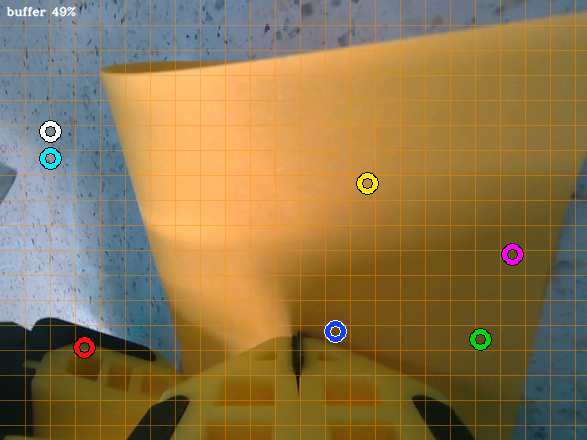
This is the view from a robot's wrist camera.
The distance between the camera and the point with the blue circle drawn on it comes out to 8.7cm.
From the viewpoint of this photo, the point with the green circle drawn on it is 6.8cm away.
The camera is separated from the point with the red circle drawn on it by 11.5cm.
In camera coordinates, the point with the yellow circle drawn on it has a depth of 7.3cm.
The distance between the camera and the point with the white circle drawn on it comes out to 17.1cm.
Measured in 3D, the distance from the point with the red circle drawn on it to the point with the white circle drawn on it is 11.3cm.
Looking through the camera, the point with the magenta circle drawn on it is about 6.2cm away.
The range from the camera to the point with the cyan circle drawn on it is 17.6cm.
